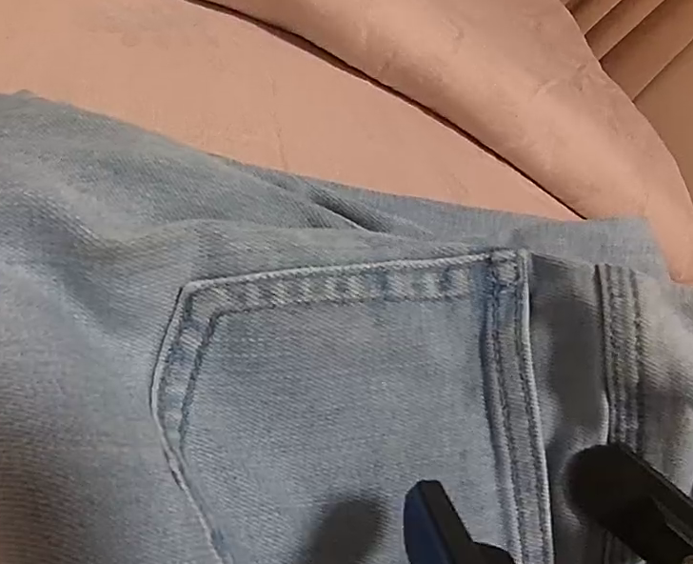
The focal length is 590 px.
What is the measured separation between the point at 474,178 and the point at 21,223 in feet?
1.36

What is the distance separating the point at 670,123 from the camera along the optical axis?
133.8 cm

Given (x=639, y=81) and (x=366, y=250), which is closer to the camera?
(x=366, y=250)

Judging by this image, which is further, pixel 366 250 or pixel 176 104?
pixel 176 104

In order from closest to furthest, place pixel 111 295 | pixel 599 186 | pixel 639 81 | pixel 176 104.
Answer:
pixel 111 295 → pixel 176 104 → pixel 599 186 → pixel 639 81

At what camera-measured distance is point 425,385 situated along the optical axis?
14.2 cm

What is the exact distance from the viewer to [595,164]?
0.56 m

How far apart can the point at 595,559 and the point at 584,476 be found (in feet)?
0.10

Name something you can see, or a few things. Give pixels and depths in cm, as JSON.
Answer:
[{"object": "back pocket", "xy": [352, 466], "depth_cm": 13.1}]

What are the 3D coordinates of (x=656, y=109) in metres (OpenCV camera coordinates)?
(0.835, -0.476, 1.373)

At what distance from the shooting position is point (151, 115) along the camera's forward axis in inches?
11.55

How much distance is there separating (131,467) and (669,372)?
136 millimetres

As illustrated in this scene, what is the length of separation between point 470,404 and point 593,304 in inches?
1.71

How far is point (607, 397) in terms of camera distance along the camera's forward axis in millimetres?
144

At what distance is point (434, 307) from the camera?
148 mm

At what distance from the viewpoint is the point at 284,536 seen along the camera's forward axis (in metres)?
0.12

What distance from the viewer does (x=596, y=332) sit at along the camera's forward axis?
147 millimetres

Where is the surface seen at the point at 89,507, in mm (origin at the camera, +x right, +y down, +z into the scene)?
(-43, 37, 87)
